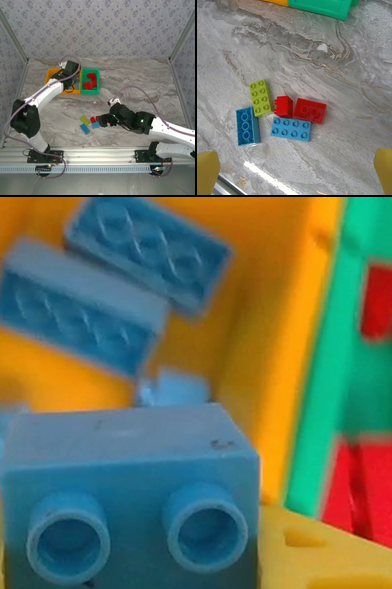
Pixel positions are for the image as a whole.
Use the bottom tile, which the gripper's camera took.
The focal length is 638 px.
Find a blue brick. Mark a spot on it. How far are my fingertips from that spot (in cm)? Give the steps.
Where the fingertips would meet: pixel (132, 545), depth ≈ 9.3 cm
Blue brick: pixel (132, 539), depth ≈ 6.9 cm
Forward = object depth − fingertip depth = 6.9 − 9.3 = -2.4 cm
Right of the fingertips ≈ 0.0 cm
Down from the fingertips ≈ -1.0 cm
Distance = √(forward² + right² + down²) = √((-2.4)² + 0.0² + (-1.0)²) = 2.6 cm
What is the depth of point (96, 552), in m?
0.07
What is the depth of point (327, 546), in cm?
7.7
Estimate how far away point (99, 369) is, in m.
0.26
